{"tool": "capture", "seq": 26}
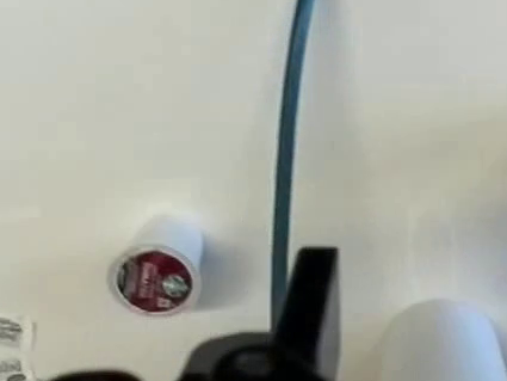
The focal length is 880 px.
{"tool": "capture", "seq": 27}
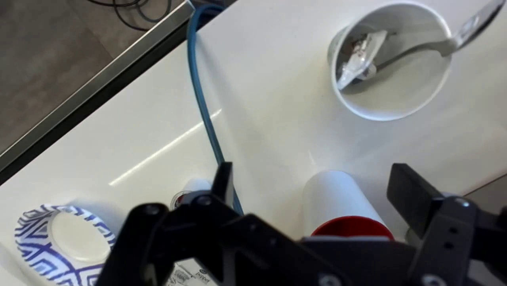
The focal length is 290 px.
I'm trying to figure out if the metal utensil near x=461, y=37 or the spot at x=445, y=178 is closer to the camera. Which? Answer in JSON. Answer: {"result": "metal utensil near x=461, y=37"}
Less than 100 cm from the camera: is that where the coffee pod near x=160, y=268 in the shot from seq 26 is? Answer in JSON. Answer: {"result": true}
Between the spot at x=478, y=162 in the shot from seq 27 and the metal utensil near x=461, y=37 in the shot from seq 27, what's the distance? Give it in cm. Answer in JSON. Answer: {"result_cm": 24.8}
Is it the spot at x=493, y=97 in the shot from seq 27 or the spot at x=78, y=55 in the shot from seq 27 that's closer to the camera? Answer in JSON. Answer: {"result": "spot at x=493, y=97 in the shot from seq 27"}
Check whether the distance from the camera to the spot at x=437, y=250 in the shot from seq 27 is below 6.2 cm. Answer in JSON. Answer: {"result": false}
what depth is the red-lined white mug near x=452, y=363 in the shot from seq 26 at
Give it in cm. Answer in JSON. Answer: {"result_cm": 46.8}
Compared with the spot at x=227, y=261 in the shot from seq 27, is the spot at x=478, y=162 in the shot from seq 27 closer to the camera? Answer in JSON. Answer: {"result": false}
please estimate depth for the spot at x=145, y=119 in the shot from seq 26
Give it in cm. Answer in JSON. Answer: {"result_cm": 49.9}
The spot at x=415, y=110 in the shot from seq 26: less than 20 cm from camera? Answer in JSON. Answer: {"result": false}
